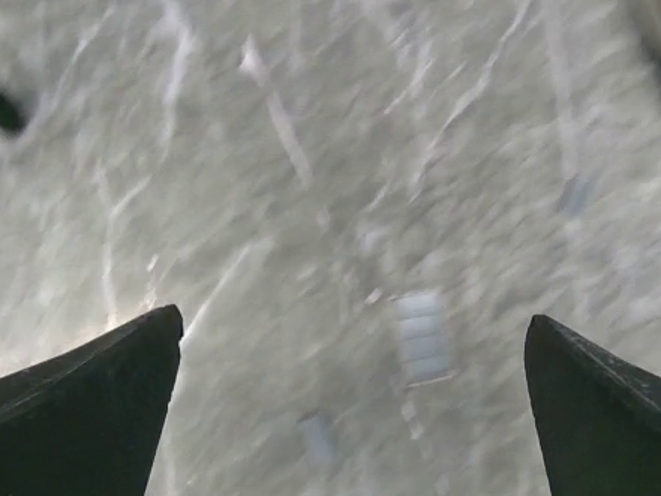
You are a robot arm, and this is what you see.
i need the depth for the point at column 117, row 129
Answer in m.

Somewhere near 0.345 m.

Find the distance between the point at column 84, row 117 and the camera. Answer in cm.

Close to 34.3 cm.

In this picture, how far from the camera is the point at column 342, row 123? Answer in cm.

36.8 cm, roughly.

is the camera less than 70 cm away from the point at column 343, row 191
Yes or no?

Yes

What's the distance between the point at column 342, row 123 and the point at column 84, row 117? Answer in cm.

~14.9 cm

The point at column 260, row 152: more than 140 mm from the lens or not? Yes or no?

Yes

